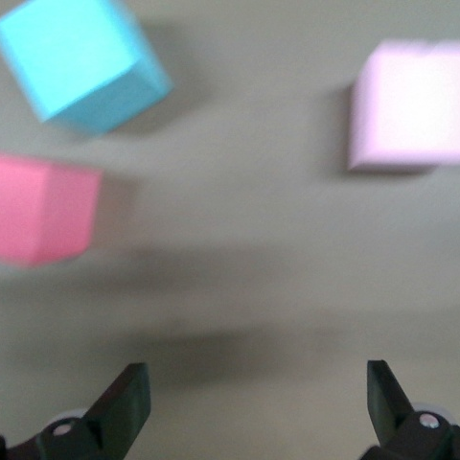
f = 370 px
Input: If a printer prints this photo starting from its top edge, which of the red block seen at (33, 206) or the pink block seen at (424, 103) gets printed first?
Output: the pink block
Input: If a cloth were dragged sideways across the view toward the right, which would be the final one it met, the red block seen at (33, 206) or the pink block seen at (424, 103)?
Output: the pink block
